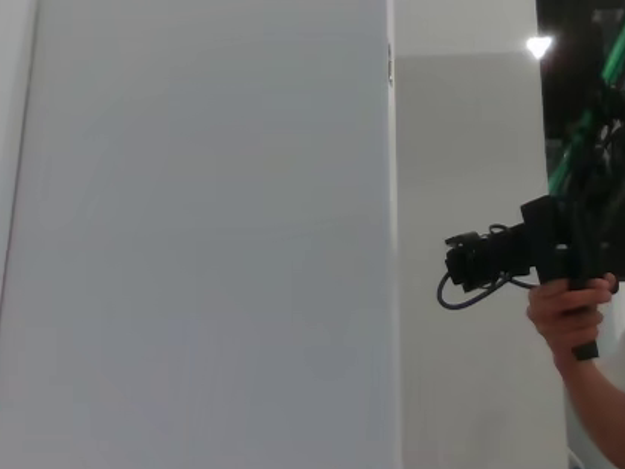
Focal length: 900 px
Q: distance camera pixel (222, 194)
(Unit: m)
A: about 0.902 m
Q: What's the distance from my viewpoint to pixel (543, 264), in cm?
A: about 104.3 cm
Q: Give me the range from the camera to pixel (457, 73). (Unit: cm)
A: about 210.9 cm
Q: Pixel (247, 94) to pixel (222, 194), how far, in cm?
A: about 11.3 cm
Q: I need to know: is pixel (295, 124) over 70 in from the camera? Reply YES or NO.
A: NO
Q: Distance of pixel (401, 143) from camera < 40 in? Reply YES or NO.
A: NO
